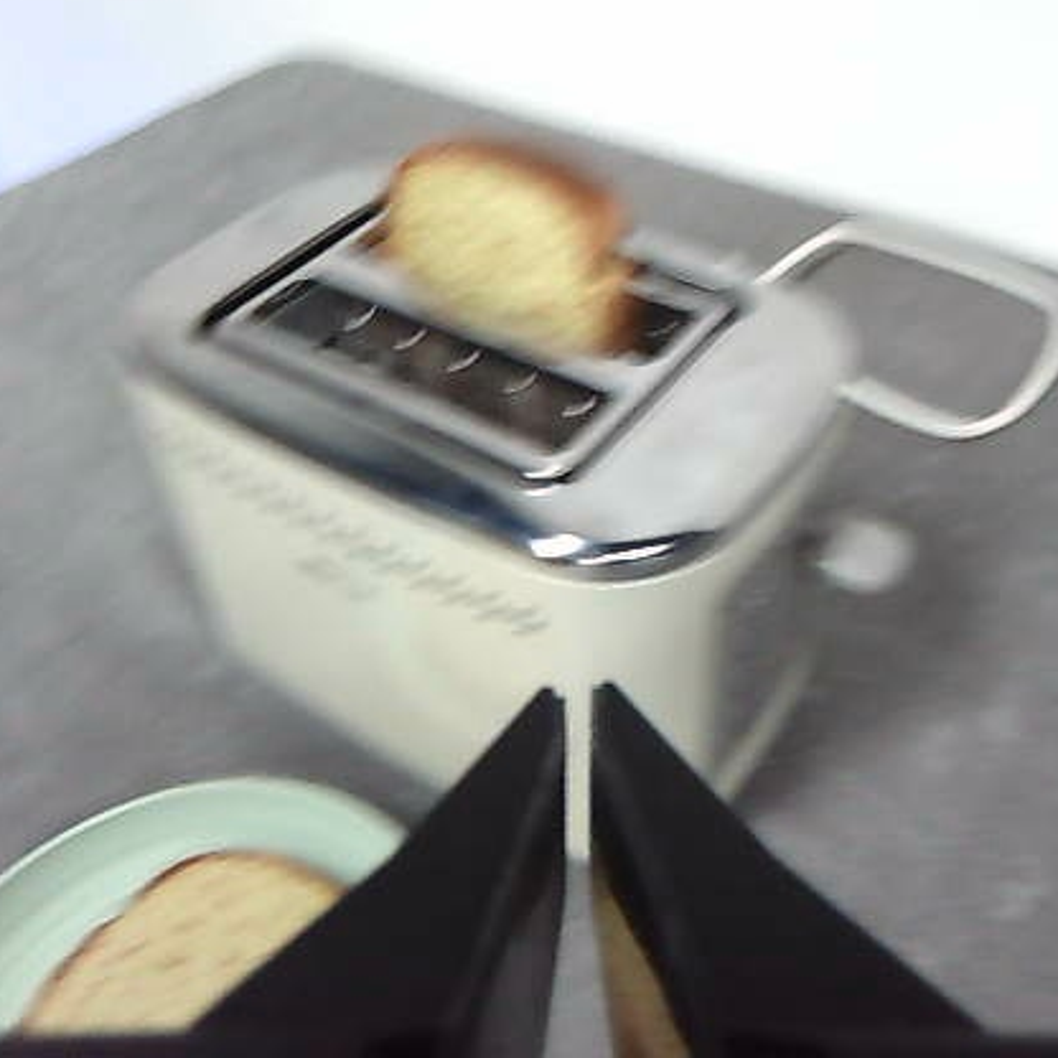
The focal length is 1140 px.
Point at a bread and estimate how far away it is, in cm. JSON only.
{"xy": [504, 237], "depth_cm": 40.2}
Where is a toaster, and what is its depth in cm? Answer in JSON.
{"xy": [436, 522], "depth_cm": 33.8}
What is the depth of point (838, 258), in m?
0.750
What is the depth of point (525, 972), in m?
0.091
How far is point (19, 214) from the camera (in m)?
0.843
